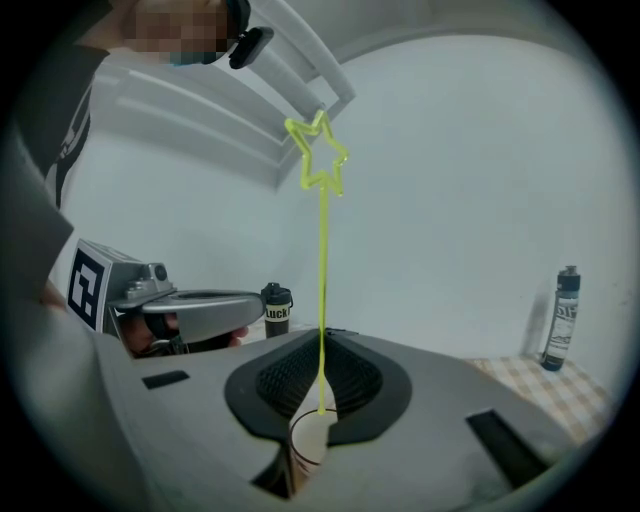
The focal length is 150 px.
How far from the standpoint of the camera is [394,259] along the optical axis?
44.4 cm

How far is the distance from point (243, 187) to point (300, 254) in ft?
1.496

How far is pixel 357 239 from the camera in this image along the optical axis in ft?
1.713

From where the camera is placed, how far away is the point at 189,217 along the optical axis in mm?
496

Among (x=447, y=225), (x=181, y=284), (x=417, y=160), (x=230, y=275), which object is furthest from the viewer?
(x=230, y=275)

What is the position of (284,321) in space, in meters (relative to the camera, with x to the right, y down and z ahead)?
(-0.109, 0.201, 0.427)

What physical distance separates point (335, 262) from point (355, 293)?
0.137 m

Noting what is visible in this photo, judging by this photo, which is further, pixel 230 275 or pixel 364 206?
pixel 230 275

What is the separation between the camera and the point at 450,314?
335 millimetres

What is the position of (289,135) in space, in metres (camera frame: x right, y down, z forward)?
(-0.202, -0.775, 0.819)

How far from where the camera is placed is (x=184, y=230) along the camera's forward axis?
0.483 metres

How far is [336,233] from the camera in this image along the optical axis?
0.574 meters

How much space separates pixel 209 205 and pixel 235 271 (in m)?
0.323

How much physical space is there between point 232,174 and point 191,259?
44.6 cm

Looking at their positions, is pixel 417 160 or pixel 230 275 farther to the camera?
pixel 230 275

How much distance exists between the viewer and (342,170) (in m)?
0.575

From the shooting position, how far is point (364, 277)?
49.8cm

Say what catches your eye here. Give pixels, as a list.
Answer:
- star stick [324, 250]
